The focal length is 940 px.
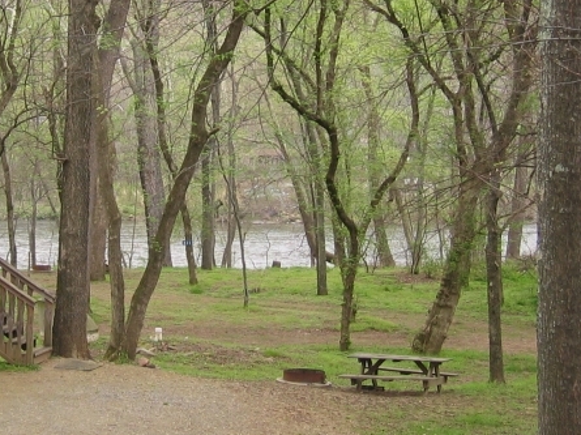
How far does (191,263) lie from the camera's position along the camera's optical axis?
113 ft

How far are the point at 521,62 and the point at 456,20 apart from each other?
202 cm

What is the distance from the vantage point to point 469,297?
32.4m

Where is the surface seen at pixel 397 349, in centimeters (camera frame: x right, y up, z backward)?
(237, -296, -2236)

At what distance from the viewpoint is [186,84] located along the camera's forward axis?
97.4ft

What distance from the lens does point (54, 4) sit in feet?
62.3

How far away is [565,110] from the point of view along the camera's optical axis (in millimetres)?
5919

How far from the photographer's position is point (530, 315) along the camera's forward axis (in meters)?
27.7

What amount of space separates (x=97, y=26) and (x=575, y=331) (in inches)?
461

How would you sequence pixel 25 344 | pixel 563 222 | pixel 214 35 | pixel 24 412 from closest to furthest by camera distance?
pixel 563 222, pixel 214 35, pixel 24 412, pixel 25 344

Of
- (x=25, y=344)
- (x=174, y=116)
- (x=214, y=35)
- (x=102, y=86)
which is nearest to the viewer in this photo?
(x=214, y=35)

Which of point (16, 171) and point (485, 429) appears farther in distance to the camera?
point (16, 171)

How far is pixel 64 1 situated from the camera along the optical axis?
71.2 ft

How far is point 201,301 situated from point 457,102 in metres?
15.2

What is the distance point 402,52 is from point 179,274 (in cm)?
2977

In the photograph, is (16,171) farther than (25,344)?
Yes

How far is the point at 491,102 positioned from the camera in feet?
58.2

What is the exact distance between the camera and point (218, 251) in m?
67.8

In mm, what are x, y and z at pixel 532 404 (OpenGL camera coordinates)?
(3609, -2794, -15303)

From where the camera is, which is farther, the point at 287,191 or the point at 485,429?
the point at 287,191

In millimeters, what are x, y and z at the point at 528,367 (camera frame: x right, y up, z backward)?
(4597, -2898, -19715)

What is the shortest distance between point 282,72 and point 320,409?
12.5 metres

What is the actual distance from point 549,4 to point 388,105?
20.5 meters
